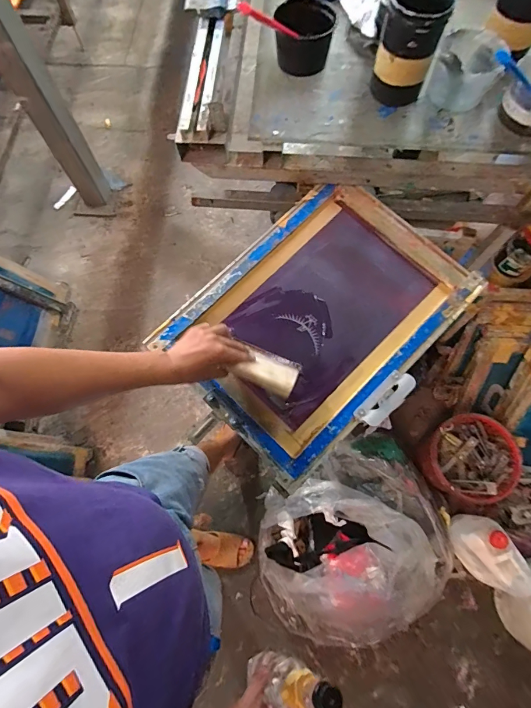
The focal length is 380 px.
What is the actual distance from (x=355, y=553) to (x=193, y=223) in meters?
1.367

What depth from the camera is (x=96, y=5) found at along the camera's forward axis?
6.772 ft

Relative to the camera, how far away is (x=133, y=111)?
1.807 metres

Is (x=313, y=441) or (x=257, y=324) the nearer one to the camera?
(x=313, y=441)

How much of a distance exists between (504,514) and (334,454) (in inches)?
19.99

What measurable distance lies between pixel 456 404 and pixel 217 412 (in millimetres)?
898

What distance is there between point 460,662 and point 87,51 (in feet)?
9.534

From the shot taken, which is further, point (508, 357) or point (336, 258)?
point (508, 357)

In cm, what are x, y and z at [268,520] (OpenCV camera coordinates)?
(1.0, 52.7, 119.1)

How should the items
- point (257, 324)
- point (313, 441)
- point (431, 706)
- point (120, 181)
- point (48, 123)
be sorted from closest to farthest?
point (313, 441) < point (257, 324) < point (431, 706) < point (48, 123) < point (120, 181)

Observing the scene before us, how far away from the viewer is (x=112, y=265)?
159.7cm

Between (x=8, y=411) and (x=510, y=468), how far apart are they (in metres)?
1.214

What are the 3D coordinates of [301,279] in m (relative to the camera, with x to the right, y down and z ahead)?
(0.074, -0.152, 0.770)

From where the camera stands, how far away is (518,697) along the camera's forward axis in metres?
1.029

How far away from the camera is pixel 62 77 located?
6.000 ft

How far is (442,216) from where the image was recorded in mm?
802

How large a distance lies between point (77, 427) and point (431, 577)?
1219 millimetres

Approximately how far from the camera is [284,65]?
0.760 m

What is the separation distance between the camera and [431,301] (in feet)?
2.417

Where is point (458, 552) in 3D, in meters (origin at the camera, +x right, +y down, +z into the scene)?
(0.575, 0.590, 1.120)

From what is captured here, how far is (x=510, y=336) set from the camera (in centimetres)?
107.1

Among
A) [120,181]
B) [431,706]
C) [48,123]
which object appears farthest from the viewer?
[120,181]

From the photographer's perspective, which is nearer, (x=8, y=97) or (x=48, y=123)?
(x=48, y=123)
